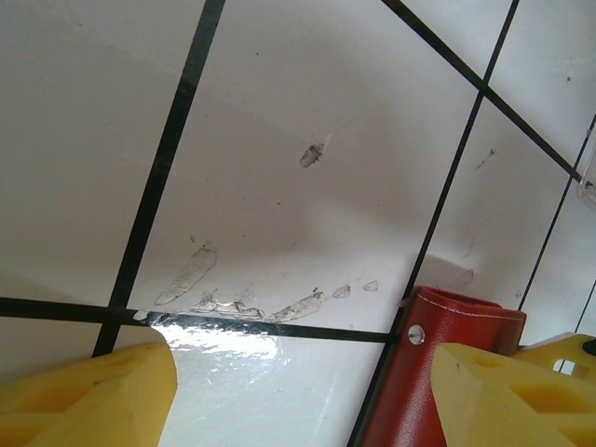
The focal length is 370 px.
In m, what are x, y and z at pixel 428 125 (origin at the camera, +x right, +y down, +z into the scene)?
(0.045, -0.034, 0.124)

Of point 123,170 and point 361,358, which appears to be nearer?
point 123,170

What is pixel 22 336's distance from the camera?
74 millimetres

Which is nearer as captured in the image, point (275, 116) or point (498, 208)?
point (275, 116)

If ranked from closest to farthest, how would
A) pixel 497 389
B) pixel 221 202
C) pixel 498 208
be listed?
pixel 497 389 < pixel 221 202 < pixel 498 208

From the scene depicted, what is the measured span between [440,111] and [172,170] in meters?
0.092

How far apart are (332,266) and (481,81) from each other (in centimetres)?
8.8

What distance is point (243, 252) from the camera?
97 mm

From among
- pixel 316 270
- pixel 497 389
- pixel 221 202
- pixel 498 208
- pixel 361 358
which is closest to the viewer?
pixel 497 389

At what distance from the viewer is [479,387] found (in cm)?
7.0

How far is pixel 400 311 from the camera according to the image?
14.1 centimetres

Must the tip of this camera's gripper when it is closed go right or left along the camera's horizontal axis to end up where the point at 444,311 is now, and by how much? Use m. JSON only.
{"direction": "right", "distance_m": 0.050}

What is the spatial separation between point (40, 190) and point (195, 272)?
0.121 ft

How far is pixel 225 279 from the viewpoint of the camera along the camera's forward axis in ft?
0.316

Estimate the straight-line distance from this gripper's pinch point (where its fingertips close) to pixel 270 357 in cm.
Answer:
2.0

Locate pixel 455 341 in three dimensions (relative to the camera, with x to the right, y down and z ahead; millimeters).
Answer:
(56, 41, 129)

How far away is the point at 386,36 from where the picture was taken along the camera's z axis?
0.346 ft

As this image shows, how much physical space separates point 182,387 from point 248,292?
1.19 inches

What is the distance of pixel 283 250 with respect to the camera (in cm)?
10.4

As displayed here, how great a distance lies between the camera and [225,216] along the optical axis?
0.301 feet

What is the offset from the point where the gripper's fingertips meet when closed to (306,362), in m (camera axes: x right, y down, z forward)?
(0.002, 0.010, 0.026)

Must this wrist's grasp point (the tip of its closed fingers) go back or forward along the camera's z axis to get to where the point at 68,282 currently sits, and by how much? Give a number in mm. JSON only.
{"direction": "back", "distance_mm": 18}

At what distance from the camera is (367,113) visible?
10.8 centimetres

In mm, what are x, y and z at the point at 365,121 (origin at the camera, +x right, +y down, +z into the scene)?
(20, -31, 109)

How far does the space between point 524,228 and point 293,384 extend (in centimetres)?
13.7

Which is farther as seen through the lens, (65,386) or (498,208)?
(498,208)

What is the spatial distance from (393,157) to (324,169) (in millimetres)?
28
